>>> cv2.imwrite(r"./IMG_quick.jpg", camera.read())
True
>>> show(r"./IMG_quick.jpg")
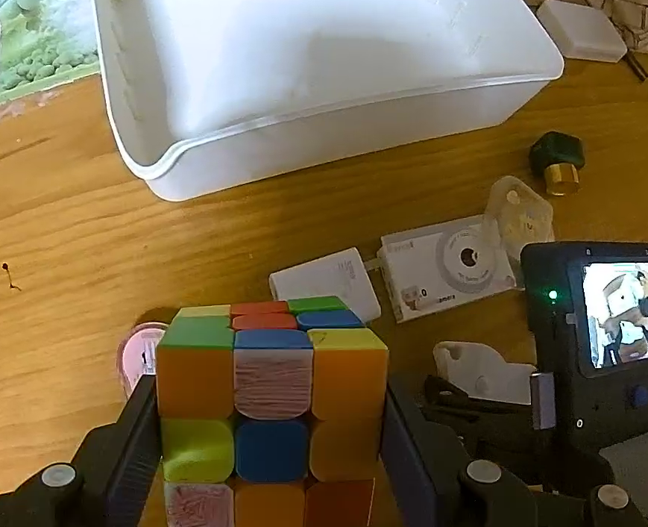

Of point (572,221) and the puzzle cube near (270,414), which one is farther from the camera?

point (572,221)

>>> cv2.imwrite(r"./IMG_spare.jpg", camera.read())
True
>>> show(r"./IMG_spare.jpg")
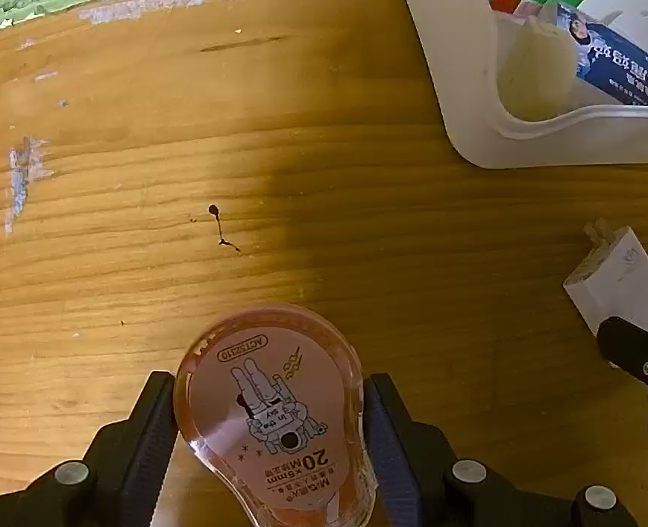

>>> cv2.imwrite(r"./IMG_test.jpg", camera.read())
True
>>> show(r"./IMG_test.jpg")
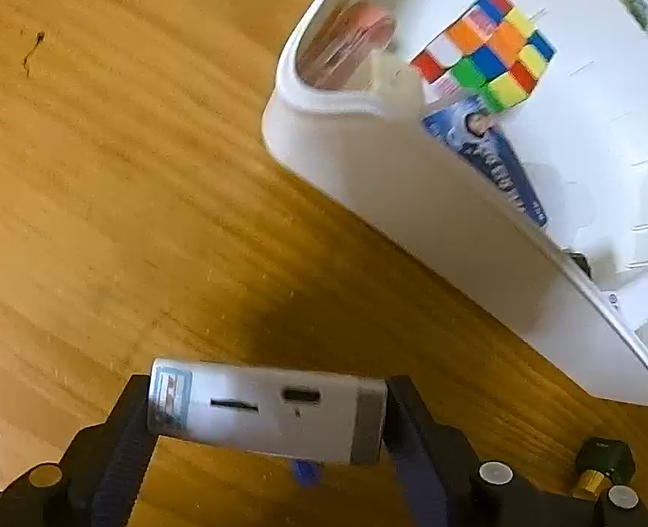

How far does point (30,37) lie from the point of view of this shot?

17.9 cm

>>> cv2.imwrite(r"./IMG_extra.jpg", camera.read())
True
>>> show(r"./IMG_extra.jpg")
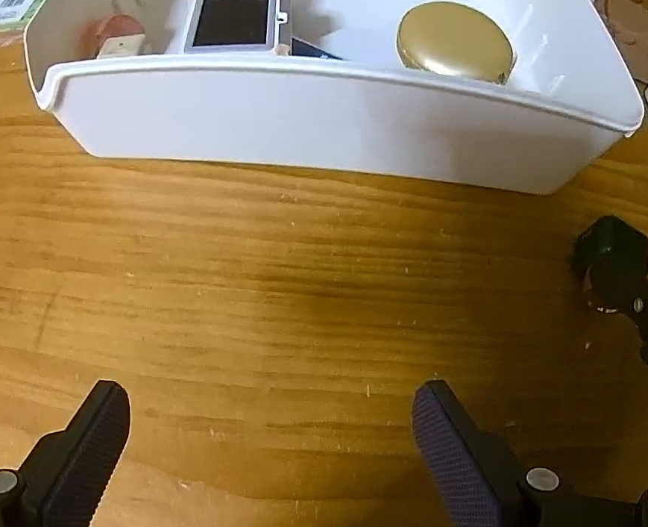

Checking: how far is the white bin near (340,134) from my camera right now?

21.4 cm

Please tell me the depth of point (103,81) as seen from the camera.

17.2 cm

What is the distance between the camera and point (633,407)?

21.5 cm

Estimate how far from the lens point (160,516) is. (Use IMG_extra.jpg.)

17.6 cm

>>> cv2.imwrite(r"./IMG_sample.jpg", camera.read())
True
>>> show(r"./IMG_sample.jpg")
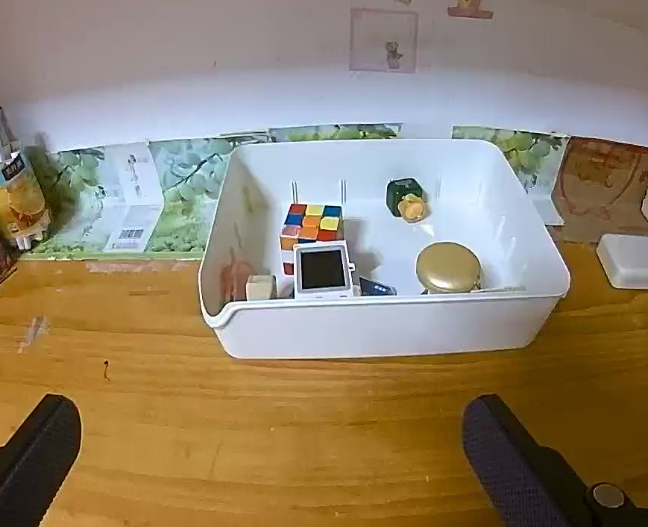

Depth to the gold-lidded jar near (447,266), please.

36.2 cm

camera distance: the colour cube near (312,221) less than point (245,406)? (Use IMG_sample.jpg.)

no

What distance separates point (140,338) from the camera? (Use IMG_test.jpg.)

18.7 cm

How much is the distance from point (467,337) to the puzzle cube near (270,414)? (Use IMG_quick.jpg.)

23.3 cm

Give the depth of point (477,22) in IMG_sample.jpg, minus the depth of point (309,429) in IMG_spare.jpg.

31.7 cm

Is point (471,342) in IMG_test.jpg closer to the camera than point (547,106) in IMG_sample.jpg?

yes

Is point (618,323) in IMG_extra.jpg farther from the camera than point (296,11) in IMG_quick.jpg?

no

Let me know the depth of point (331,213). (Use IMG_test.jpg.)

23.2 cm

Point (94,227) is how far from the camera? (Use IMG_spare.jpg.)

20.4 cm

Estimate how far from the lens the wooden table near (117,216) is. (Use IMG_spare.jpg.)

20.5 cm

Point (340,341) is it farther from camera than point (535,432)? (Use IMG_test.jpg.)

no

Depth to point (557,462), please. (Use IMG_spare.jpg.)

20.1 cm

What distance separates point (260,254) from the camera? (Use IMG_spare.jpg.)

20.7 cm

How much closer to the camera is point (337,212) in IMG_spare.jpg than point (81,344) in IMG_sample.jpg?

20.5 cm

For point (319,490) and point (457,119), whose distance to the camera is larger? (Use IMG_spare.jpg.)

point (457,119)

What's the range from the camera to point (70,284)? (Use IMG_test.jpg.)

17.7 cm

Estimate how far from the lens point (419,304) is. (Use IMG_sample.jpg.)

34.6 cm

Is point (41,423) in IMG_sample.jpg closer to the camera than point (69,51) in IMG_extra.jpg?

yes

